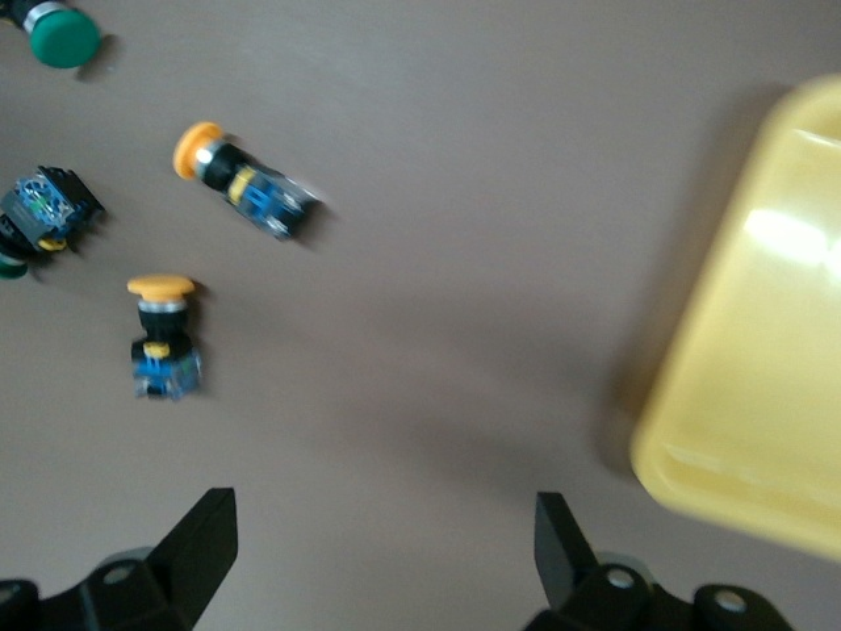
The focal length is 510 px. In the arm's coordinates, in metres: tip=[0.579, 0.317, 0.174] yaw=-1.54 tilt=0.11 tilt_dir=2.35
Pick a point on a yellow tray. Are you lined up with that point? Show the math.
Yellow tray: at (737, 446)
Where the gripper would land: (428, 352)
Gap right in the picture ~ 0.210 m
Gap up in the picture ~ -0.065 m
Picture right, in the arm's axes = (cos(yaw), sin(yaw)) = (cos(-1.54), sin(-1.54)) = (0.031, -1.000)
Picture up, in the arm's axes = (-sin(yaw), cos(yaw)) = (1.000, 0.031)
Move = gap right * picture right + gap up * picture up = 0.210 * (0.031, -1.000) + (-0.065) * (1.000, 0.031) = (-0.058, -0.212) m
Target = tip + move = (0.579, 0.317) + (-0.058, -0.212) = (0.521, 0.105) m
Distance to move = sqrt((-0.058)**2 + (-0.212)**2) = 0.220 m
Lined up (within 0.02 m)? 0.220 >= 0.02, so no
